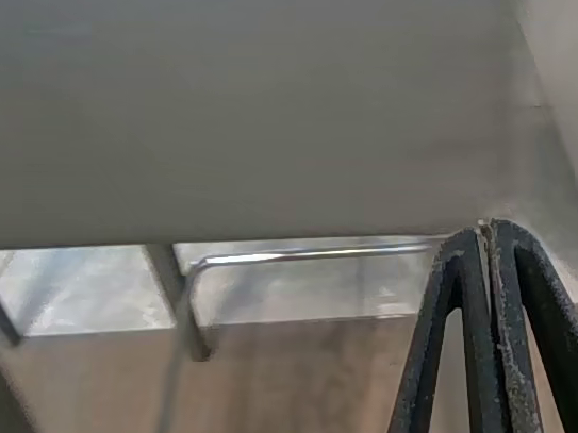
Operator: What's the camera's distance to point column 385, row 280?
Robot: 1063 mm.
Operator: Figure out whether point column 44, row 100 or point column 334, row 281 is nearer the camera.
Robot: Point column 44, row 100.
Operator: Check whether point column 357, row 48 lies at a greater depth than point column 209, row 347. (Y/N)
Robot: N.
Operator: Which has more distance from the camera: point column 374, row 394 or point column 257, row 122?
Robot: Point column 374, row 394.
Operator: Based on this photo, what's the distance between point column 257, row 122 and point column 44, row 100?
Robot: 86 mm.
